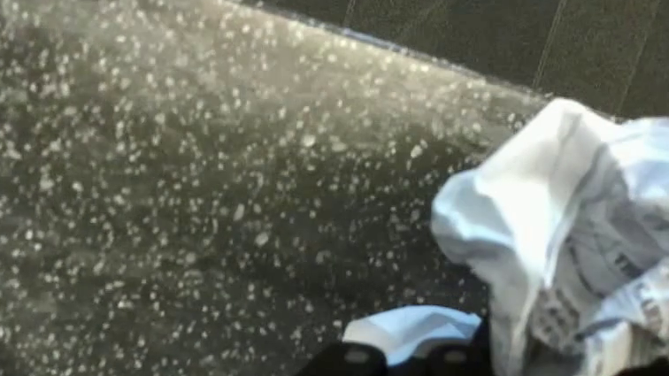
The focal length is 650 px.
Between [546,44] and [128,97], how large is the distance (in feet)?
2.86

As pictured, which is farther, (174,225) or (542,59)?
(542,59)

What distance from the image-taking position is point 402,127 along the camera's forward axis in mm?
185

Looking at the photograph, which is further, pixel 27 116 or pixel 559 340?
pixel 27 116

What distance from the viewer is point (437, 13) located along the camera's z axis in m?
0.97

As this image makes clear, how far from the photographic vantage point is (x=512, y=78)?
97.3cm

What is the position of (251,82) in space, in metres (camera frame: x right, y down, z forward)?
(-0.023, -0.029, 0.189)

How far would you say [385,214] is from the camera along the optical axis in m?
0.19

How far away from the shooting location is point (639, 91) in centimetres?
94.9

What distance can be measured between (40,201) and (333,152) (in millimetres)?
88

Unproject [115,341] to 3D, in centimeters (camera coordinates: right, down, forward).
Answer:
(-6.7, 4.7, 20.4)

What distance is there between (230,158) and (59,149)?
0.05 m

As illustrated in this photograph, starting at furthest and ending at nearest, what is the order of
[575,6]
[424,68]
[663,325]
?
[575,6] > [424,68] > [663,325]

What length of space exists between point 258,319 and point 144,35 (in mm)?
87

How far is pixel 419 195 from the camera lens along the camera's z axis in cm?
18.7

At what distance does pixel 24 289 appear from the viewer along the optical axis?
8.10 inches

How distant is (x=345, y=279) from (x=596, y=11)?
889 mm

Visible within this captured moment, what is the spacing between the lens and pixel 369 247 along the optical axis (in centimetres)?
19.1

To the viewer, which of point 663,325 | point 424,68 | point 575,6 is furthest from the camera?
point 575,6

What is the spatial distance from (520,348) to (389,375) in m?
0.03

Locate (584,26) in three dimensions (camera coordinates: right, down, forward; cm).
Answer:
(37.0, -23.9, 94.8)

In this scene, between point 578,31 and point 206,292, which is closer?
point 206,292

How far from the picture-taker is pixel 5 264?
205mm
